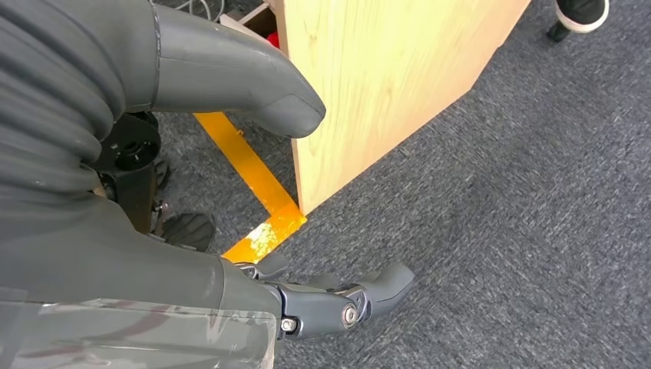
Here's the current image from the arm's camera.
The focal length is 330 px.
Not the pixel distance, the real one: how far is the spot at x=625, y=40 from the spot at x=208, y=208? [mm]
Around 1343 millimetres.
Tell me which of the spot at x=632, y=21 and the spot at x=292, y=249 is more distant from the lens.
The spot at x=632, y=21.
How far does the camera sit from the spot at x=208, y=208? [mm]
Around 757 millimetres.
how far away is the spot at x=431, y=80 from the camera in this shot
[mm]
Around 636 millimetres.
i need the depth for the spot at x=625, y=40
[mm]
Around 1031 millimetres.
